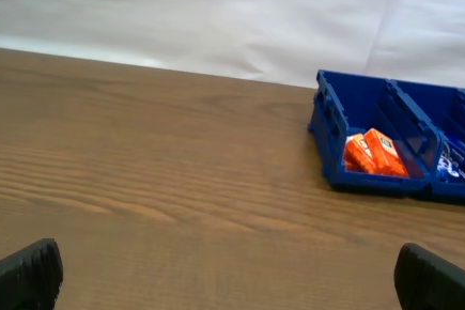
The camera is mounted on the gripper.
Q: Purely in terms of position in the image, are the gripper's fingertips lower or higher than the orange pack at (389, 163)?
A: lower
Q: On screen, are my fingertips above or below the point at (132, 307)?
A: above
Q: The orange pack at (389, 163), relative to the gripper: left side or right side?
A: right
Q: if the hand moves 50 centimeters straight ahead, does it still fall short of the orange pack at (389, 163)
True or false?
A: false
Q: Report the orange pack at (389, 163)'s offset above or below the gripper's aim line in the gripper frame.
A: 11.9 centimeters down
